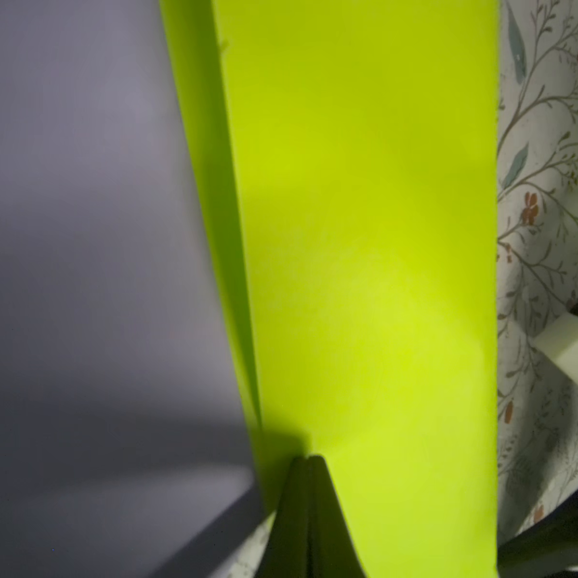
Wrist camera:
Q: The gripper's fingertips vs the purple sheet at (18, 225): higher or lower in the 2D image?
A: The gripper's fingertips are lower in the 2D image.
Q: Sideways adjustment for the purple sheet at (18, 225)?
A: Should be 5.2cm left.
